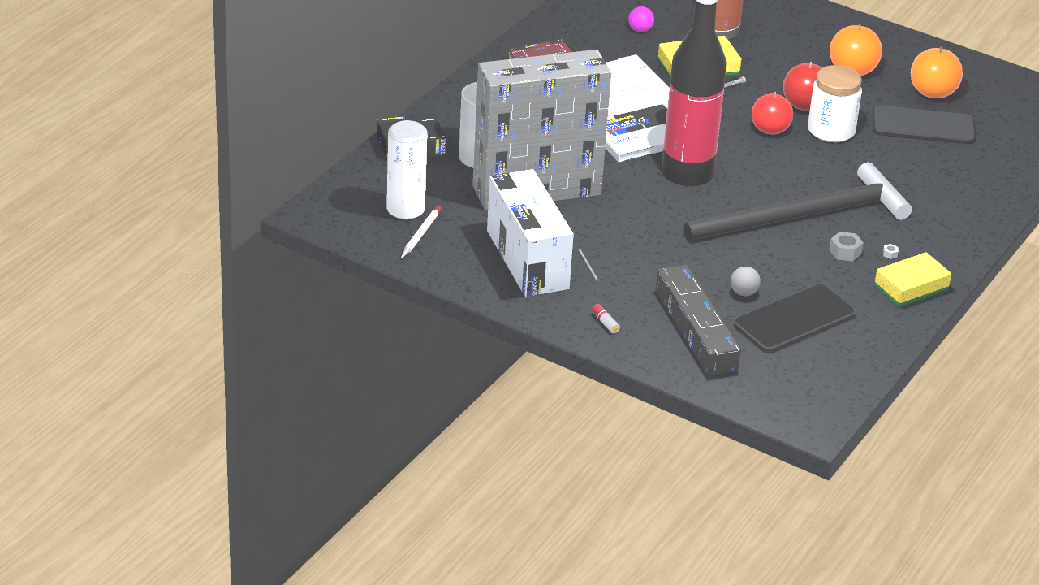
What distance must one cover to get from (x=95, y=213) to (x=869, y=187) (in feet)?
5.957

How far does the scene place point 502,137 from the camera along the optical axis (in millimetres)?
3336

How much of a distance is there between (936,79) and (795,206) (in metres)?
0.395

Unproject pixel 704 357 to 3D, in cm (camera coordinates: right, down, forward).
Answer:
(23.7, 8.3, 313.2)

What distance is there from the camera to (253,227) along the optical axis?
3432 millimetres

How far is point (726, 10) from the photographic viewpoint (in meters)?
3.768

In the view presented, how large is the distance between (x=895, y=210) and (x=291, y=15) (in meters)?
0.883

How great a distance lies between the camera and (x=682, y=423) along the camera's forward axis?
4285mm

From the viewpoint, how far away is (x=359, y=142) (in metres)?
3.609

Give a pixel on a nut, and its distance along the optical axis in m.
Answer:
(846,246), 3.339 m

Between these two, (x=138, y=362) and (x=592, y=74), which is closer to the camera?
(x=592, y=74)

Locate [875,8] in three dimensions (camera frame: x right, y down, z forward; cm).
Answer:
(79.9, -63.7, 547.7)

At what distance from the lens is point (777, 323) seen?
3.212 metres

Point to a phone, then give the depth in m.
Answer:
(923, 124), 3.618 m

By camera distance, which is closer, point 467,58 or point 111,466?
point 467,58

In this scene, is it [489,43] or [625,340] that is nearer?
[625,340]

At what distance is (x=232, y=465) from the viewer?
3649 millimetres

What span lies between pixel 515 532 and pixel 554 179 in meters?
0.844

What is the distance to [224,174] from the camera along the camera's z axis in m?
3.332
